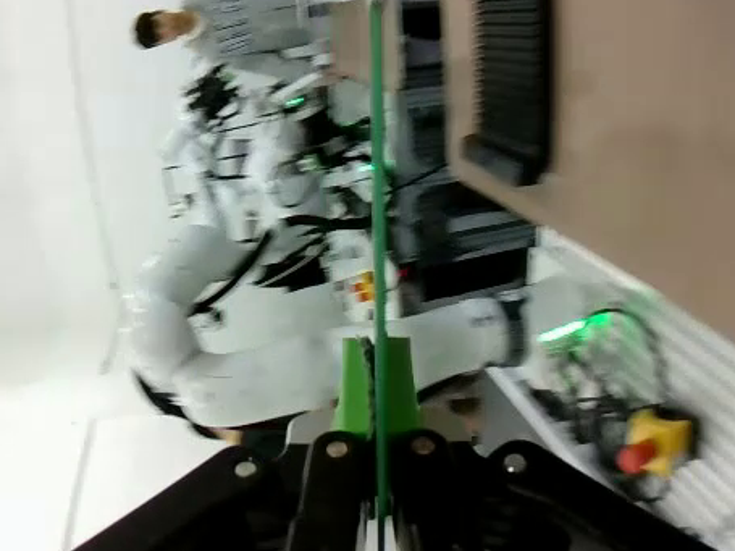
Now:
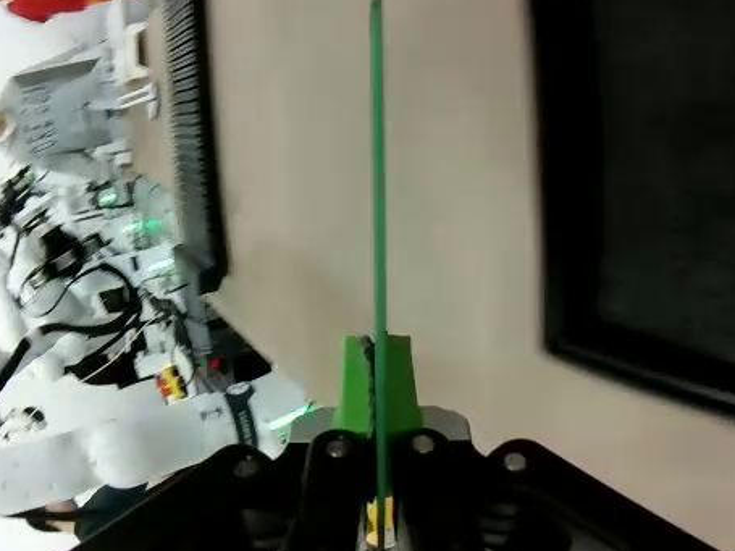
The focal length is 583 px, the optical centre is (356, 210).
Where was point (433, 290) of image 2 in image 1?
out of view
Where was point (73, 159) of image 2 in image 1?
[268, 59]
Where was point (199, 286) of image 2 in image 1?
[518, 177]
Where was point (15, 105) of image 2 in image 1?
[206, 4]
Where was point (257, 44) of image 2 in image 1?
out of view
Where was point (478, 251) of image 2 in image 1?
out of view
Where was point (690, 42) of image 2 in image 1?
out of view
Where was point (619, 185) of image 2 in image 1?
out of view
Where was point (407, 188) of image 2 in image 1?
out of view
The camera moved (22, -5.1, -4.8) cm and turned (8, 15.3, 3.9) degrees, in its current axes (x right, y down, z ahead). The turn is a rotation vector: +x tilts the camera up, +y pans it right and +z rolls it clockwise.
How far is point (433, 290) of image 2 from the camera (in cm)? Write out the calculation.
In image 1: out of view, so can't triangulate
Depth by eye: about 36.6 cm
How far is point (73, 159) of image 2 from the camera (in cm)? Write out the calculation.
In image 1: (268, 59)
Lens distortion: too large to triangulate
Depth by eye: about 274.0 cm
